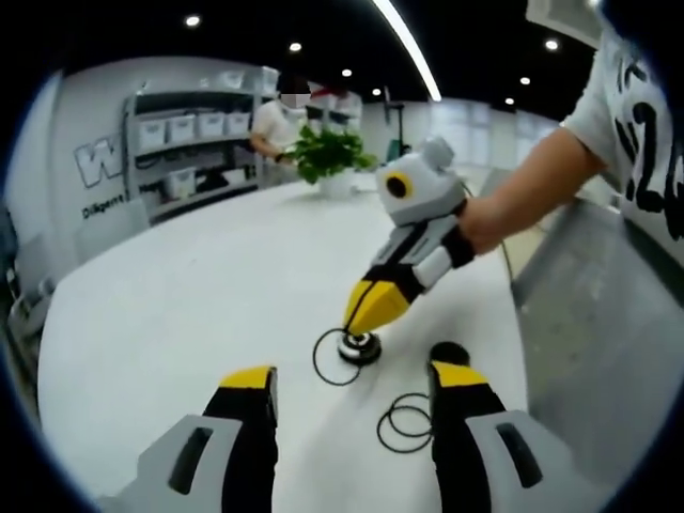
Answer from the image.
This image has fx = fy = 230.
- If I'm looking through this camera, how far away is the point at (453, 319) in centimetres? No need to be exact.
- 26 cm.
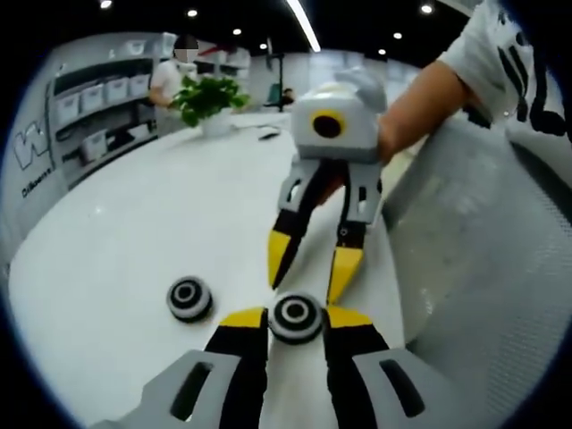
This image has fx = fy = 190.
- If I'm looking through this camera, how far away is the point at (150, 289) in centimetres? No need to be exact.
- 15 cm.
